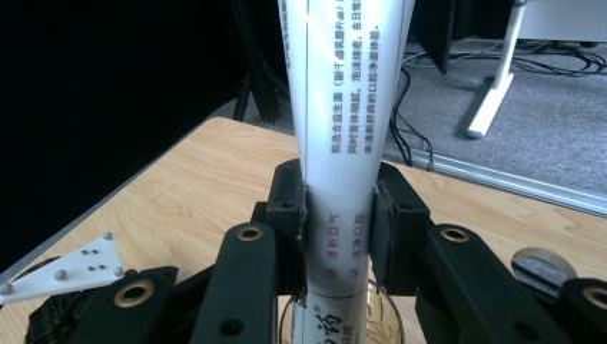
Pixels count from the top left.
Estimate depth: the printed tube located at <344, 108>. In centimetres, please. Looks like 7.7 cm.
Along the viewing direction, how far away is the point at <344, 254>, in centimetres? Close to 8.9 cm.
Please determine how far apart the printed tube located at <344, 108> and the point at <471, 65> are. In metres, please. Just about 1.890 m.
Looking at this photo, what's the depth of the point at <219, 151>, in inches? About 20.7 in.
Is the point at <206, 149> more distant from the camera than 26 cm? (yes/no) Yes.
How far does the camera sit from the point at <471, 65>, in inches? Looks like 65.0 in.
